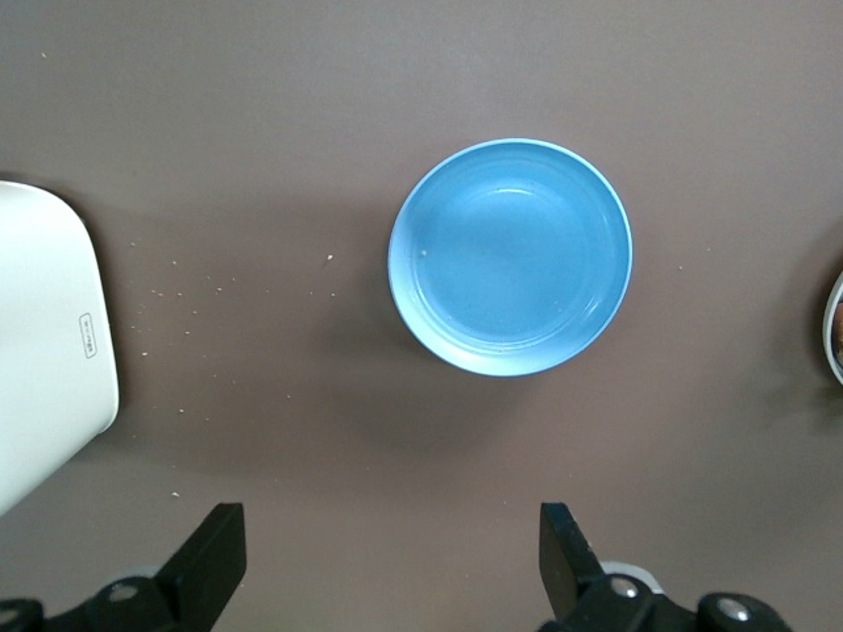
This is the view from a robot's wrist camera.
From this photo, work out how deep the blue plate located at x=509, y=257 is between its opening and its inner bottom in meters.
0.019
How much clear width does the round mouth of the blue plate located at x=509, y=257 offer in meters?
0.187
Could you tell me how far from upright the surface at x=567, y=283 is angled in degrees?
83
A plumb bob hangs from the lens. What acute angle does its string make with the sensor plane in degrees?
70
